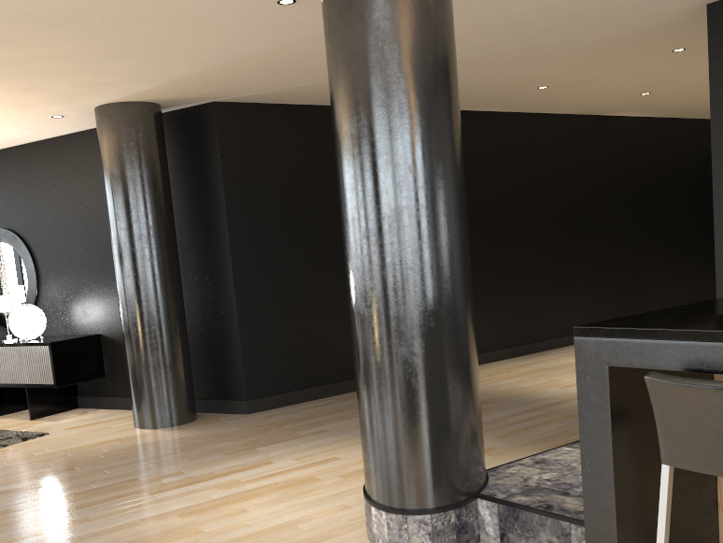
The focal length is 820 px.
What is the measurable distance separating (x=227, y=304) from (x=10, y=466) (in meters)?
2.25

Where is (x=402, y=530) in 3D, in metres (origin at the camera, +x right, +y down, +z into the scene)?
(0.18, 1.13, 3.53)

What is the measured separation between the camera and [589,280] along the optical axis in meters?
10.2

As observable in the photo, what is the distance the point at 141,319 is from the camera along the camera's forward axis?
6.96 meters

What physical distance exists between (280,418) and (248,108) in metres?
2.73

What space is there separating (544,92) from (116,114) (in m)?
4.11

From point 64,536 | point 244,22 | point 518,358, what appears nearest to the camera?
point 64,536

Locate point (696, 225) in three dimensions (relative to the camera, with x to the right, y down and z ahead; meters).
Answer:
(4.63, -0.62, 11.54)

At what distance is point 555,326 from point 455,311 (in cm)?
647

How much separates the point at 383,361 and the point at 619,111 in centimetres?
769

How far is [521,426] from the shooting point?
589 cm

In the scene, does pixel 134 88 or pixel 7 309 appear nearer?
pixel 134 88

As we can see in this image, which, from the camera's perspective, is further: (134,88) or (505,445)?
(134,88)

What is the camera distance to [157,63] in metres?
5.74

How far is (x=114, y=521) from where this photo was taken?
4446 mm

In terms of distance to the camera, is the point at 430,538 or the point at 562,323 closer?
the point at 430,538

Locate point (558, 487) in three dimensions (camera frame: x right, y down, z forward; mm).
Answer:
(894, 979, 3672)

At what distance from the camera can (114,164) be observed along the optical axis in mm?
6949

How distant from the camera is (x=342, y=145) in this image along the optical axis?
3.65 meters

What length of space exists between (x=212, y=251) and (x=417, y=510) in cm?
434

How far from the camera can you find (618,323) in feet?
8.46

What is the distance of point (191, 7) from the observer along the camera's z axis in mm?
4608

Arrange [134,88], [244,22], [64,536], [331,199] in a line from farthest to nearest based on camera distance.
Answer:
[331,199] > [134,88] > [244,22] > [64,536]
